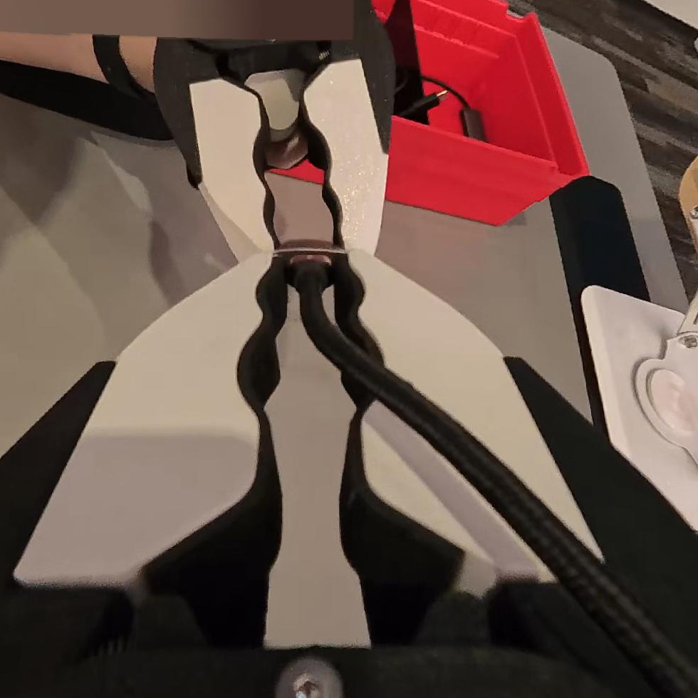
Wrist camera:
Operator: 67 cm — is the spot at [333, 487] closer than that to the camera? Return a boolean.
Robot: true
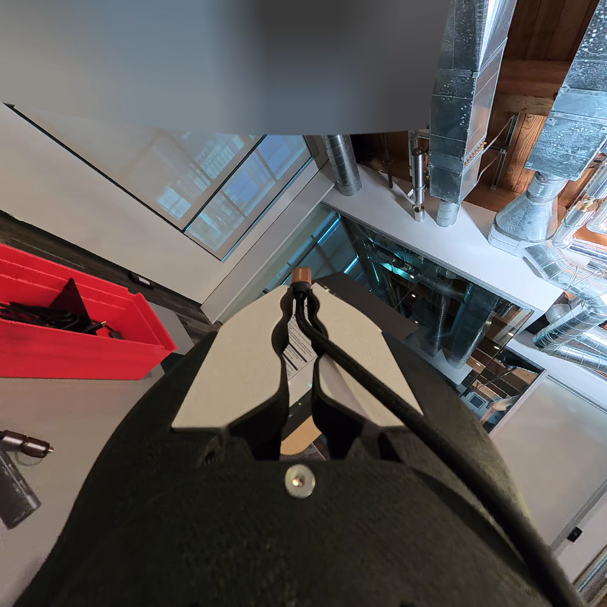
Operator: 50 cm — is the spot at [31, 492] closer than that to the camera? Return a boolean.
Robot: true
